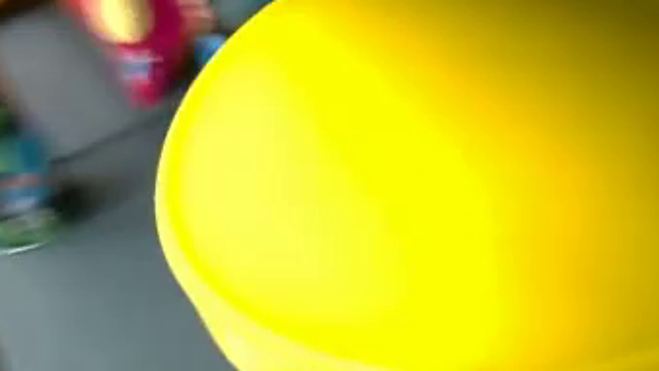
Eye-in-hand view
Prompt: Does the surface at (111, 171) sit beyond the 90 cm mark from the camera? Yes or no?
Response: no

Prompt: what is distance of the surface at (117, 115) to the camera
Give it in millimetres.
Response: It's about 525 mm away.

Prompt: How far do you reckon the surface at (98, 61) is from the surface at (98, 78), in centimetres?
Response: Approximately 2.9 cm.

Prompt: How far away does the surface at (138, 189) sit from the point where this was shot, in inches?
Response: Estimated at 17.5 in.

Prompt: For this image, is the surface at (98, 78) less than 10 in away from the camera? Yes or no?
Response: no

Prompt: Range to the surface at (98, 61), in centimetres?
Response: Its depth is about 59.0 cm.

